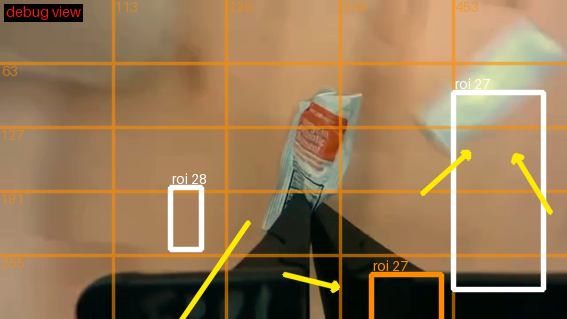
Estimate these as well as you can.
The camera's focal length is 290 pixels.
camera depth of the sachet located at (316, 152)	103 mm.
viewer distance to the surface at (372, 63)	105 mm.
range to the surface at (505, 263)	115 mm.
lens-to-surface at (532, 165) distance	114 mm.
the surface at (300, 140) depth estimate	104 mm.
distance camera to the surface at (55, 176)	100 mm.
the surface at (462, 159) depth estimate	111 mm.
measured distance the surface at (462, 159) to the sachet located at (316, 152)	58 mm.
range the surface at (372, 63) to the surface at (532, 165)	77 mm.
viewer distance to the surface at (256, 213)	105 mm.
